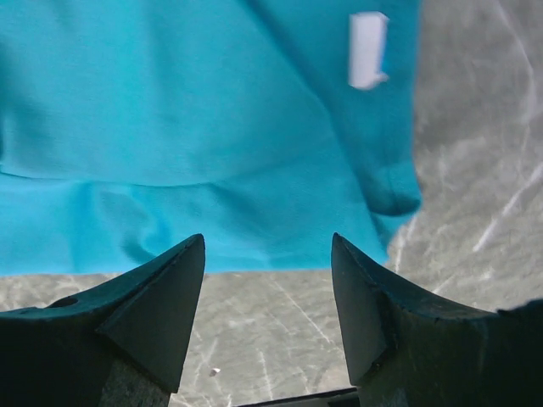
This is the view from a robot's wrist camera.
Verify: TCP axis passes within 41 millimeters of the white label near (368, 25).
no

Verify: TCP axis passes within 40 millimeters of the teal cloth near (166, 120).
no

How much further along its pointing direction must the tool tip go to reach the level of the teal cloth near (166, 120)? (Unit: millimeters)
Something like 49 millimeters.

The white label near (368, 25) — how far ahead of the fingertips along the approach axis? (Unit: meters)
Close to 0.055 meters.

